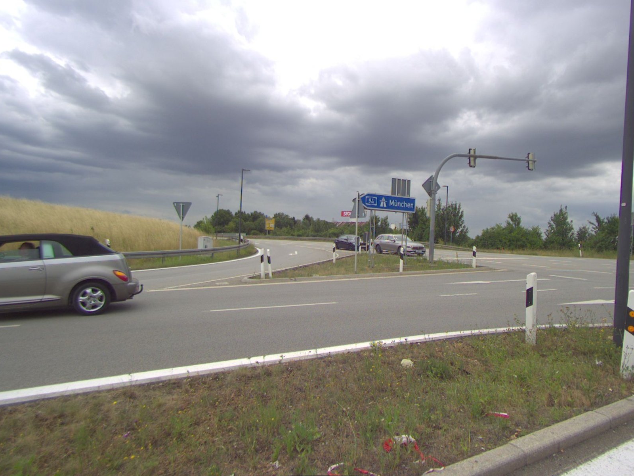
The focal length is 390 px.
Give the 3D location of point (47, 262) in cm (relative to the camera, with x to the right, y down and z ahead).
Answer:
(-487, 43, 722)

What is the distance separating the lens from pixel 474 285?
39.5 feet

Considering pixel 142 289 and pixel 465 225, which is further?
pixel 465 225

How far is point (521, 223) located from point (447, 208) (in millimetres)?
9101

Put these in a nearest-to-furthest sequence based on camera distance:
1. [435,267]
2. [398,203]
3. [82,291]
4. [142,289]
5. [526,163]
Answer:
[82,291] → [142,289] → [435,267] → [398,203] → [526,163]

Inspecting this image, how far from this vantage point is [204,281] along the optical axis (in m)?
12.4

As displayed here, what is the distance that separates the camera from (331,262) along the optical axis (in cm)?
2014

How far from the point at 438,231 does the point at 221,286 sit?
4465cm

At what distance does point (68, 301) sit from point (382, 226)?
2414 inches

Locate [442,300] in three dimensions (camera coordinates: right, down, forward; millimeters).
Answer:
(2934, 1402, 9042)

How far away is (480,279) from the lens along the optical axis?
1319 centimetres

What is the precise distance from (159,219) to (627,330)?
116ft

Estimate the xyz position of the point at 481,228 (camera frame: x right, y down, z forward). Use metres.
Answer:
(19.49, -1.04, 45.61)

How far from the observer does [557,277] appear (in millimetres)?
14005

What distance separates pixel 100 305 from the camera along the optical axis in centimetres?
823

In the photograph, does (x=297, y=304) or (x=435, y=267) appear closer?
(x=297, y=304)

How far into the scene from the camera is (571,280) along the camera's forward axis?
13302mm

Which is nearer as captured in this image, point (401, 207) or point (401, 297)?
point (401, 297)

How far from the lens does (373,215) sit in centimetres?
6768

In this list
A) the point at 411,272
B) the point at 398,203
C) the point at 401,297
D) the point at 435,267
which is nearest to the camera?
the point at 401,297

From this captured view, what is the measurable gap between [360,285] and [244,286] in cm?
343

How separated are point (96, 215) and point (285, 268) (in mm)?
20760

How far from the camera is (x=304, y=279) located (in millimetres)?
12944
